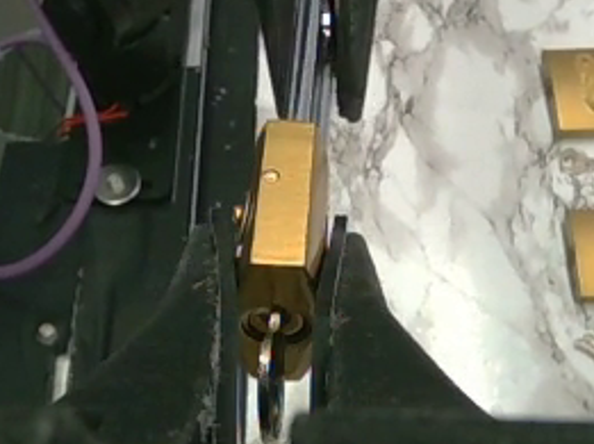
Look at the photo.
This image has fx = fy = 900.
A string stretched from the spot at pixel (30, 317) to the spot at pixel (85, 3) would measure eighteen centimetres.
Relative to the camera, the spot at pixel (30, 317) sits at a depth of fifty-two centimetres.
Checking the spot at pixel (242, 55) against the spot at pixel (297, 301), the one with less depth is the spot at pixel (297, 301).
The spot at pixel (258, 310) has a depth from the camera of eleven centimetres.
